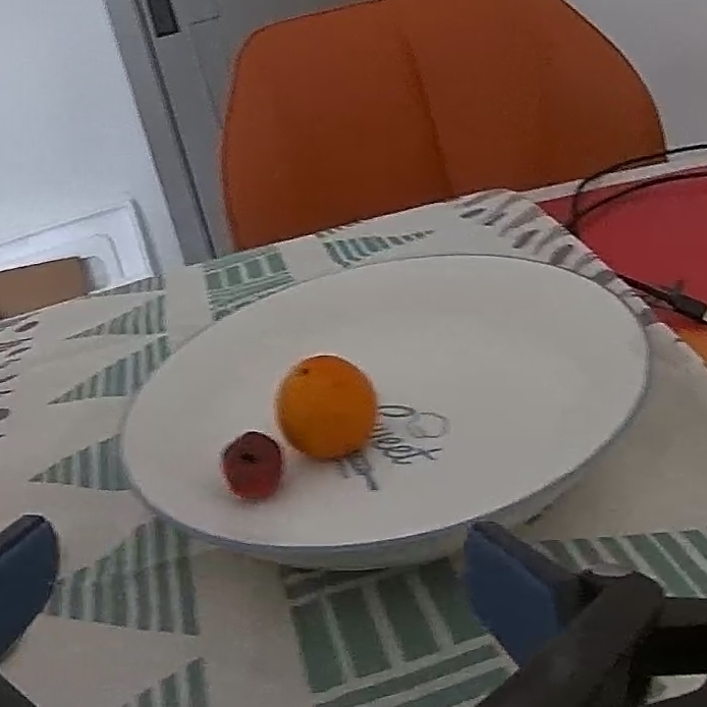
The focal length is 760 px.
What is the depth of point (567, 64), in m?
0.722
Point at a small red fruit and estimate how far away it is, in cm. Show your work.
Location: (254, 463)
Opposite edges: (253, 432), (253, 500)
Apparent size = 500 - 432 = 68 px
Real size ≈ 2.6 cm
Distance = focal length · real size / apparent size = 760 · 2.6 / 68 = 29.1 cm
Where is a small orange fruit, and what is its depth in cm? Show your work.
Location: (327, 402)
Opposite edges: (325, 355), (325, 459)
Apparent size = 459 - 355 = 104 px
Real size ≈ 4.1 cm
Distance = focal length · real size / apparent size = 760 · 4.1 / 104 = 30.0 cm
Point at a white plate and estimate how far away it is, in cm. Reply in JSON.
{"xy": [508, 370], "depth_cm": 30.6}
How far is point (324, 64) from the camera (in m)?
0.761
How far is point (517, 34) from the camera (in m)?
0.743
